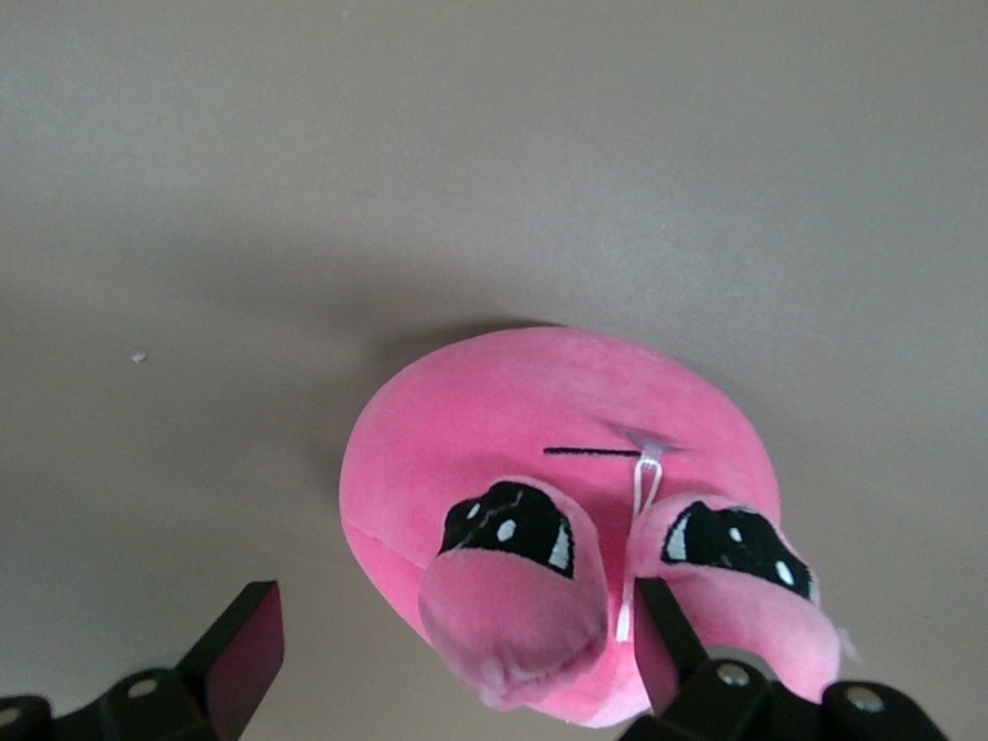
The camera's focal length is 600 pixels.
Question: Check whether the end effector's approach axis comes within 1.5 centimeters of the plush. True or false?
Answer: false

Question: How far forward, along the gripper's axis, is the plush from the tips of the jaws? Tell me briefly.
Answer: About 3.2 centimeters.

